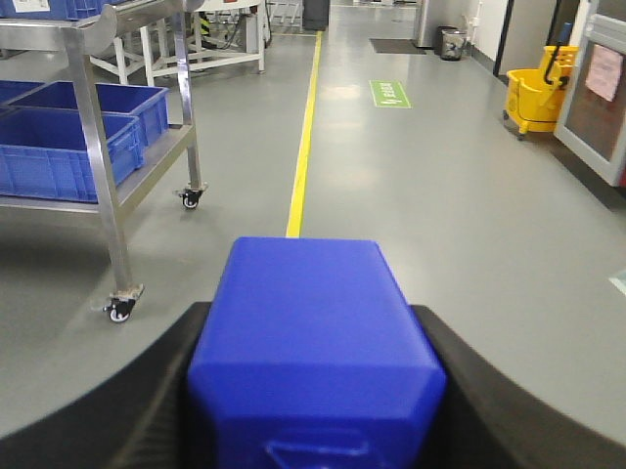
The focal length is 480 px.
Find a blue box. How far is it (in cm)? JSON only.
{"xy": [316, 371], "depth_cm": 8.9}
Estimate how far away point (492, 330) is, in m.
1.553
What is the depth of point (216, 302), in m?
0.112
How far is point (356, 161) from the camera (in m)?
2.660
